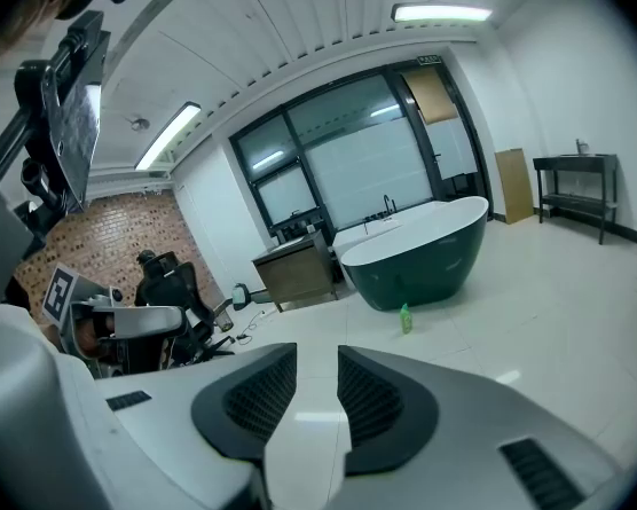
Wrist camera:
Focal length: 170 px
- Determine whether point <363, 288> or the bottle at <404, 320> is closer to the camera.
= bottle at <404, 320>
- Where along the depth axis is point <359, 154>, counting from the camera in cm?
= 209.4
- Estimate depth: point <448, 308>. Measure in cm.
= 105.1
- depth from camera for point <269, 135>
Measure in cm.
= 220.3
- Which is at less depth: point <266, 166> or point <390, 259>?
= point <390, 259>
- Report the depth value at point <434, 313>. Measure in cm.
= 107.8
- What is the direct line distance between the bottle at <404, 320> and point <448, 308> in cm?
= 39.7
